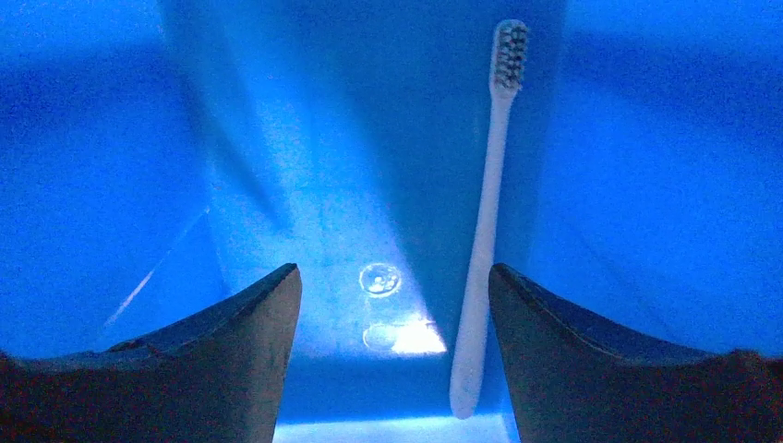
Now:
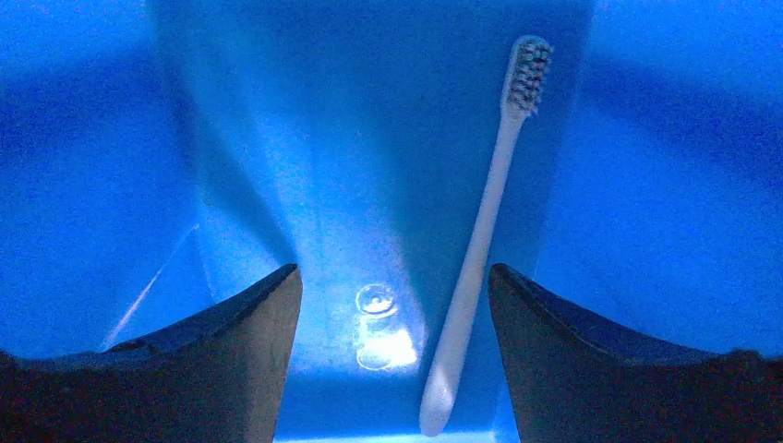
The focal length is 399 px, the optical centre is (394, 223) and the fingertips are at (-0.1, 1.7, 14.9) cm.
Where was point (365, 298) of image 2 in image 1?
[368, 278]
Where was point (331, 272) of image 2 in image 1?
[334, 253]
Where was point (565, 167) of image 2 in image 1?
[555, 142]
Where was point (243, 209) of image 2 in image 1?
[248, 194]
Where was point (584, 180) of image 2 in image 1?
[574, 154]
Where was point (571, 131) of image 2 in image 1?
[556, 106]
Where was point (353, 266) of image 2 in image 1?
[355, 247]
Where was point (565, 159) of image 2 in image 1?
[554, 134]
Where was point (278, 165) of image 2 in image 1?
[279, 150]
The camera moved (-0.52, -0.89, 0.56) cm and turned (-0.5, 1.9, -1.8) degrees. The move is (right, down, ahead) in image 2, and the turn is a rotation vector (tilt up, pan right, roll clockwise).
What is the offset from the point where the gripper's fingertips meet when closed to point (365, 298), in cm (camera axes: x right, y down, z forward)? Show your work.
Match in image 1: (368, 278)
Lens distortion: small
With the camera's turn undone = (368, 278) rotated by (0.5, -1.9, 1.8) degrees = (353, 274)
Shift in y = 274 - 298 = -24 px
Pixels from centre = 274 - 223 = 51 px
Depth = (focal length · move down - pixels from centre · move ahead) / shift = (399 · (-0.89) - 51 · 0.56) / (-24) = (-355.11 - 28.56) / (-24) = -383.67 / (-24) = 16.0 cm
Right of the camera = (x - centre x) · depth / focal length = (365 - 394) · 16.0 / 399 = -1.2 cm
Down from the camera = (y - centre y) · depth / focal length = (298 - 223) · 16.0 / 399 = 3.0 cm
From the fingertips = (right, down, depth) - fingertips = (-1.2, 3.0, 16.0) - (-0.1, 1.7, 14.9) = (-1.1, 1.3, 1.1) cm
Between the fingers? maybe
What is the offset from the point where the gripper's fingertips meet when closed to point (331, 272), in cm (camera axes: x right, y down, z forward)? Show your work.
Match in image 1: (334, 253)
Lens distortion: small
With the camera's turn undone = (334, 253) rotated by (0.5, -1.9, 1.8) degrees = (320, 248)
Shift in y = 248 - 272 = -24 px
Pixels from centre = 248 - 223 = 25 px
Depth = (focal length · move down - pixels from centre · move ahead) / shift = (399 · (-0.89) - 25 · 0.56) / (-24) = (-355.11 - 14) / (-24) = -369.11 / (-24) = 15.4 cm
Right of the camera = (x - centre x) · depth / focal length = (331 - 394) · 15.4 / 399 = -2.4 cm
Down from the camera = (y - centre y) · depth / focal length = (272 - 223) · 15.4 / 399 = 1.9 cm
From the fingertips = (right, down, depth) - fingertips = (-2.4, 1.9, 15.4) - (-0.1, 1.7, 14.9) = (-2.3, 0.2, 0.5) cm
Between the fingers? maybe
